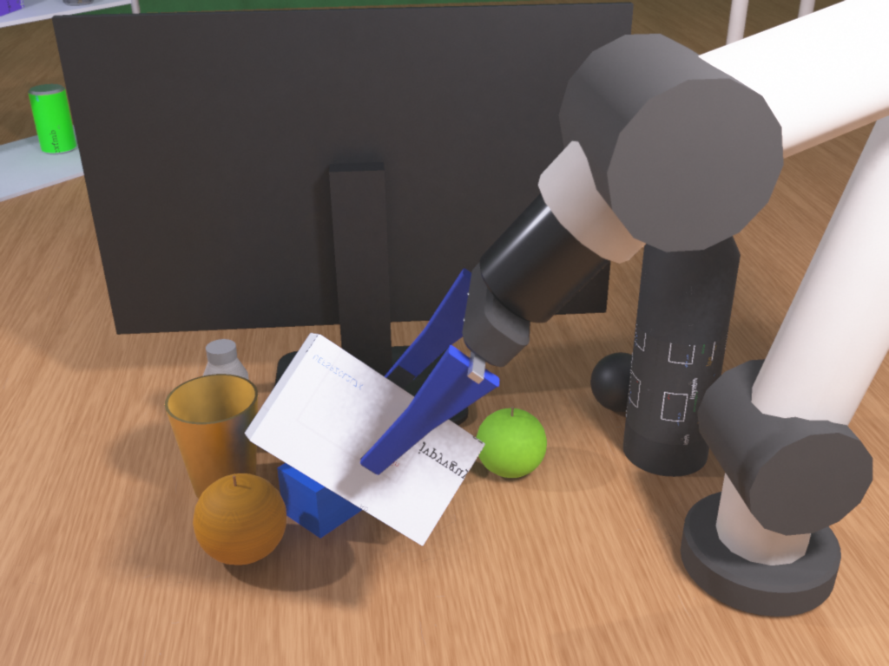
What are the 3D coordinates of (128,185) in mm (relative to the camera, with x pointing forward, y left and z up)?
(955, 320, 150)

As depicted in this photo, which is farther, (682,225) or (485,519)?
(485,519)

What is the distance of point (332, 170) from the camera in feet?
3.093

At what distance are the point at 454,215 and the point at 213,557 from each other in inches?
16.62

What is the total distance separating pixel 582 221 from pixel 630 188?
50 millimetres

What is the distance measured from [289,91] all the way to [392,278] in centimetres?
22.8

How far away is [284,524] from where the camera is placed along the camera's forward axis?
2.780 ft

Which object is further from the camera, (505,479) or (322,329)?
(322,329)

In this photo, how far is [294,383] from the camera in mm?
693

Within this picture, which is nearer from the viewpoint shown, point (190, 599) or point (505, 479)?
point (190, 599)

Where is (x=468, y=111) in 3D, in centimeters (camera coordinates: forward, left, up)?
(94.6, -2.4, 22.2)

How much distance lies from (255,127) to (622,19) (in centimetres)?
37.4

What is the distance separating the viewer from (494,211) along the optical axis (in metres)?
1.001

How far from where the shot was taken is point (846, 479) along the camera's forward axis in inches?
29.13

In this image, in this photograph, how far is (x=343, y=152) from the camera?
3.138 ft

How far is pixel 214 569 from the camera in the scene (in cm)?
85.0

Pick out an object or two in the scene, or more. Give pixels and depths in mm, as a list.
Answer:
- cup [218,439]: 877 mm
- ball [612,381]: 1025 mm

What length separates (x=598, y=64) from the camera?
57.7 centimetres
